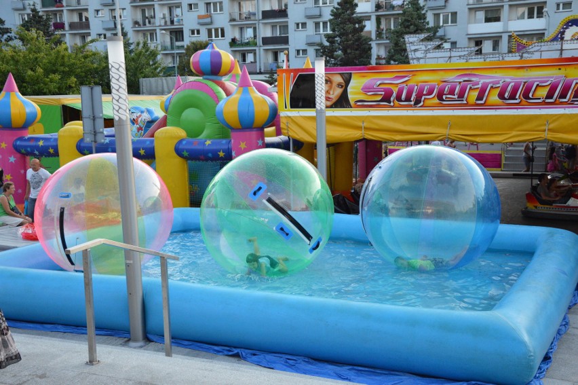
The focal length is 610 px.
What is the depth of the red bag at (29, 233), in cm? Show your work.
Edge pixels: (18, 232), (36, 232)
True span ~ 29.7 cm
Span in pixels = 36 - 18 = 18 px
Depth = focal length * true span / span in pixels = 610 * 29.7 / 18 = 1006.5 cm
